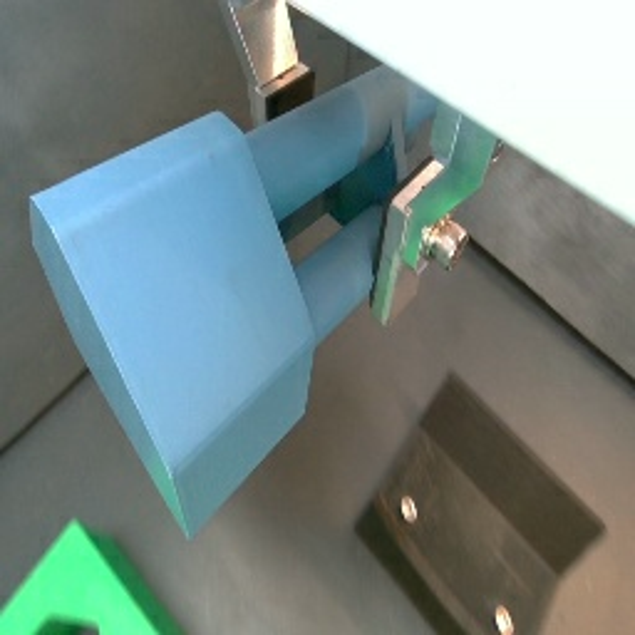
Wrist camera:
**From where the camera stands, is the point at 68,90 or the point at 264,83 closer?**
Weighing the point at 68,90 against the point at 264,83 for camera distance, the nearer is the point at 264,83.

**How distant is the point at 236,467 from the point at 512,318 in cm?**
As the crow flies, the point at 512,318 to the point at 236,467 is 31.3 cm.

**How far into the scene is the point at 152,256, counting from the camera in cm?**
Seen from the camera, the point at 152,256 lies at a depth of 8.3 cm.

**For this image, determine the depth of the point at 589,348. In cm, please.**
In camera coordinates, the point at 589,348 has a depth of 33.6 cm.

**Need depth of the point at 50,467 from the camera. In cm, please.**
Along the camera's viewing axis, the point at 50,467 is 28.0 cm out.

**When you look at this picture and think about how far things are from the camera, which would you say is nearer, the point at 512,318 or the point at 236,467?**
Looking at the point at 512,318 and the point at 236,467, the camera sits closer to the point at 236,467.

